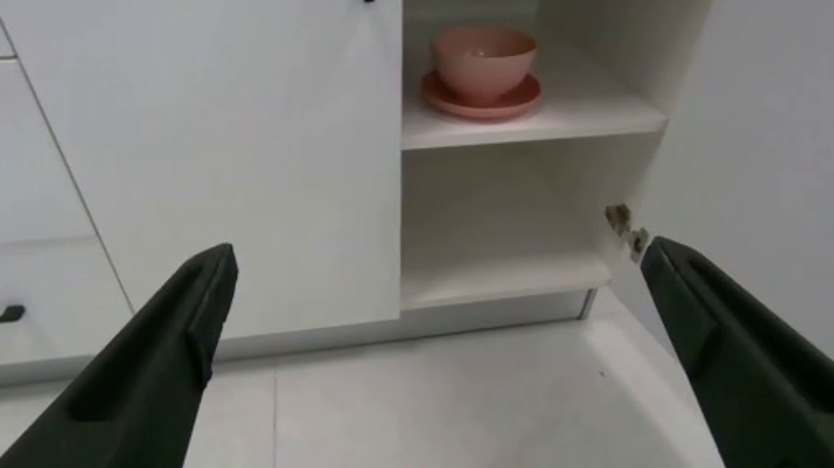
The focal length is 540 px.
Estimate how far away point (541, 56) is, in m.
0.881
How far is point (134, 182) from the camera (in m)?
0.643
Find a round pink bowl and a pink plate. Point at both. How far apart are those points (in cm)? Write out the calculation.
Round pink bowl: pixel (503, 60), depth: about 69.3 cm
Pink plate: pixel (518, 101), depth: about 73.5 cm
Gap in the image plane: about 4.7 cm
Depth gap = 73.5 - 69.3 = 4.2 cm
Total distance = sqrt(gap in the image plane^2 + depth gap^2) = sqrt(4.7^2 + 4.2^2) = 6.3 cm
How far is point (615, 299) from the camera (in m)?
1.035
